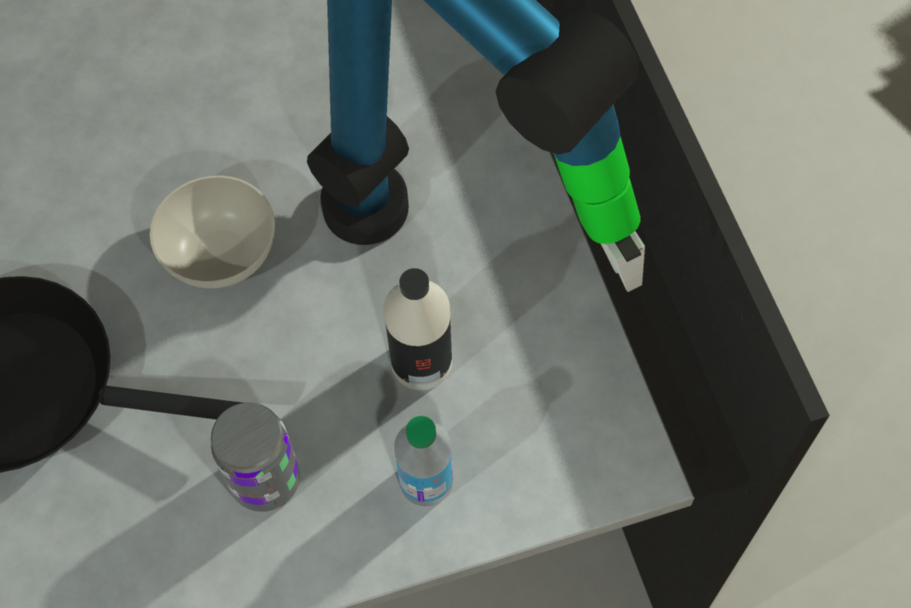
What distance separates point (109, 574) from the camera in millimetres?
1403

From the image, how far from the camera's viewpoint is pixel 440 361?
4.742ft

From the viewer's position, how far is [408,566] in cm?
140.2

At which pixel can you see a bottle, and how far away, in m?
[418, 331], 1.367 m

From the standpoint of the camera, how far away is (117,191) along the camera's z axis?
5.316ft

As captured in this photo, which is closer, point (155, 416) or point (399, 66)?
point (155, 416)

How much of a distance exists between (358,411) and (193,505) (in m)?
0.21

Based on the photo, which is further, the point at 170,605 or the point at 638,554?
the point at 638,554

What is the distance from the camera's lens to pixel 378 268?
5.137 ft

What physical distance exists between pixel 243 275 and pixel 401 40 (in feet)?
1.36

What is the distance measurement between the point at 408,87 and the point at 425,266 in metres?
0.26

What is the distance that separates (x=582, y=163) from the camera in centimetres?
109.9

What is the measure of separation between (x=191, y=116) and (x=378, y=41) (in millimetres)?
495

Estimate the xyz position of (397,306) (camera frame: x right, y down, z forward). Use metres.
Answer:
(-0.060, 0.003, 1.361)

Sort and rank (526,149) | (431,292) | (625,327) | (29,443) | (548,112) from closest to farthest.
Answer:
(548,112), (431,292), (29,443), (526,149), (625,327)

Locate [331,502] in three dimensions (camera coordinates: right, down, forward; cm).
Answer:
(-13.5, 21.6, 143.5)

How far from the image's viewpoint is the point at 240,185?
5.127 ft

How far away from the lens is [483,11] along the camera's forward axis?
1043mm

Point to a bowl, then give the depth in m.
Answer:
[213, 231], 1.588 m
